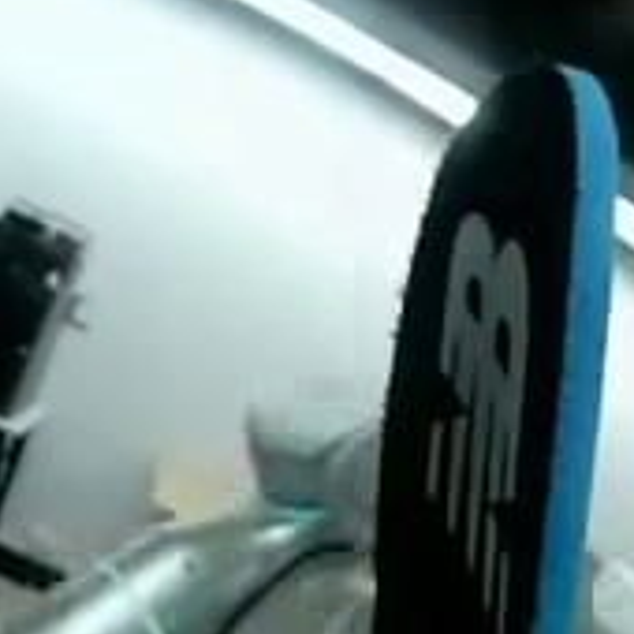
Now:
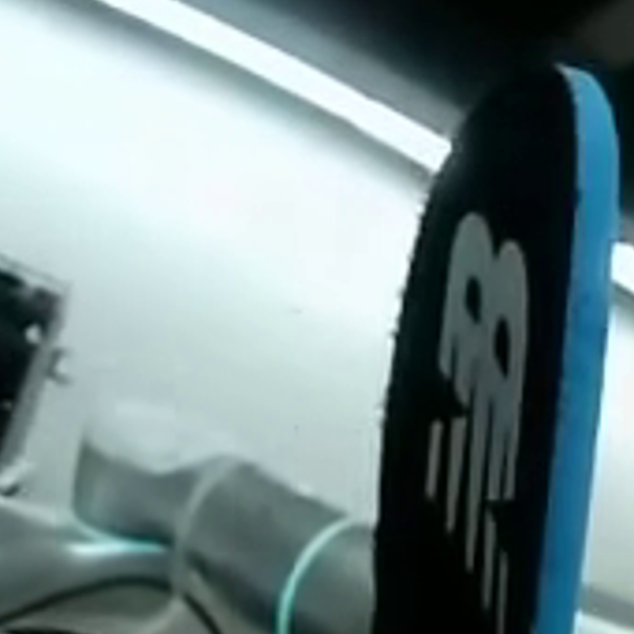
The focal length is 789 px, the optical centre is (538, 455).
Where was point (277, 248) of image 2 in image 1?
[303, 202]
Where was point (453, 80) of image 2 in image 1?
[489, 41]
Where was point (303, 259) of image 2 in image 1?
[329, 214]
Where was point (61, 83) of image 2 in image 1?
[91, 30]
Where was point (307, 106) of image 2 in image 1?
[340, 62]
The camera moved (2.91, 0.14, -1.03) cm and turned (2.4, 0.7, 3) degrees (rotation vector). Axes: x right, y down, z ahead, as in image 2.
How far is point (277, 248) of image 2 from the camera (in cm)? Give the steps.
Same point in image 1: (303, 202)
Lens distortion: too large to triangulate
Depth by eye ≈ 292.0 cm
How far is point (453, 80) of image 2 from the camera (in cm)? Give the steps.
Same point in image 1: (489, 41)
Lens distortion: too large to triangulate
Depth by eye ≈ 292.2 cm
